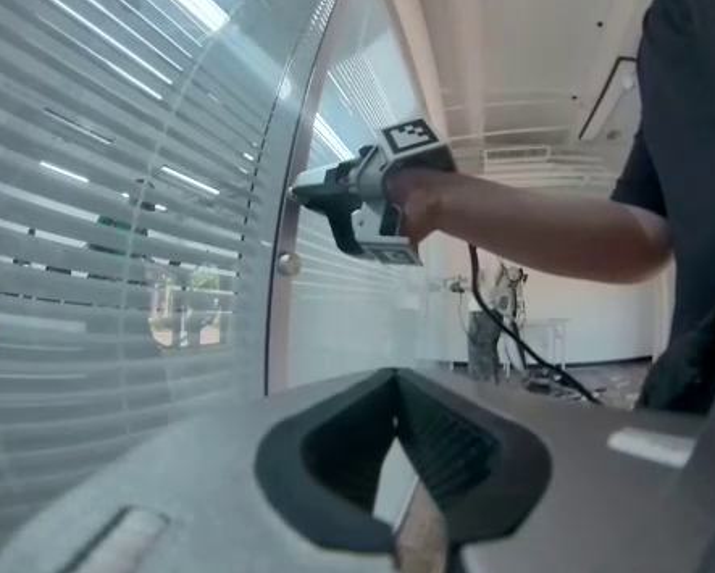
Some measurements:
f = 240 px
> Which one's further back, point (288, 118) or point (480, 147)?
Point (480, 147)
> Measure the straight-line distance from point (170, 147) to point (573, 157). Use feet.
13.3 ft
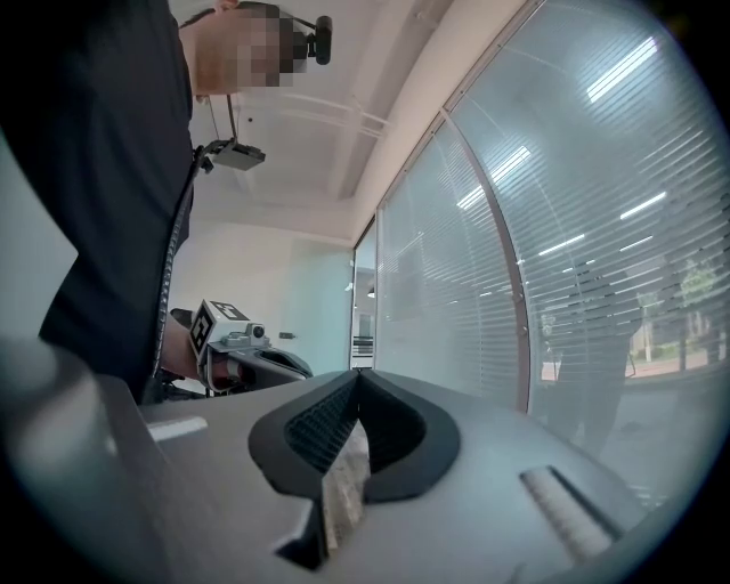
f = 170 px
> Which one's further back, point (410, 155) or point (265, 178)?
Point (265, 178)
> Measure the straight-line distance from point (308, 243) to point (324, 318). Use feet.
3.4 ft
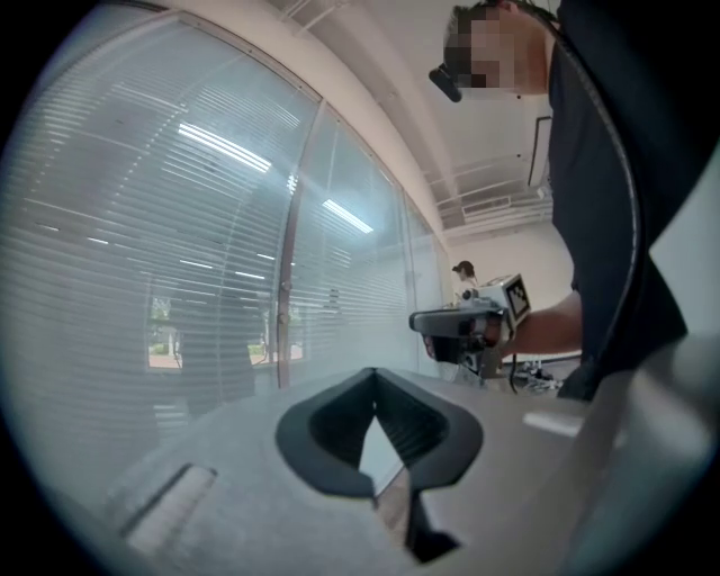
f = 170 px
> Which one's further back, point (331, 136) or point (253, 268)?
Point (331, 136)
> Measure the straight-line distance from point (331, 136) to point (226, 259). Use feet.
2.9 ft
